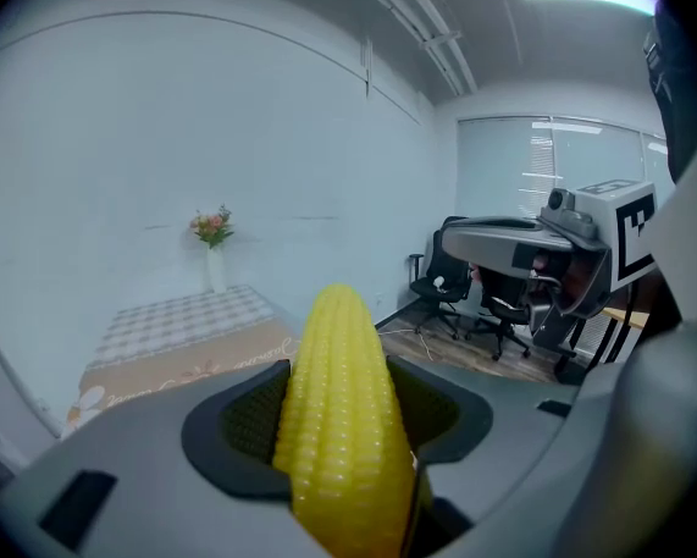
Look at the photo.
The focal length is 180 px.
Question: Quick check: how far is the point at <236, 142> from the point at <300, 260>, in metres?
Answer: 0.642 metres

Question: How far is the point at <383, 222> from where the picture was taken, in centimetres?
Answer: 136.7 centimetres

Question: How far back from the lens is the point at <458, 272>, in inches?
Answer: 68.3 inches

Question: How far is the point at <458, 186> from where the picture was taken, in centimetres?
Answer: 173.7 centimetres

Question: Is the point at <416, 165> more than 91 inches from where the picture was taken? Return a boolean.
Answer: False

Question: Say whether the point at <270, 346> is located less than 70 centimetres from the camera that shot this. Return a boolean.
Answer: True

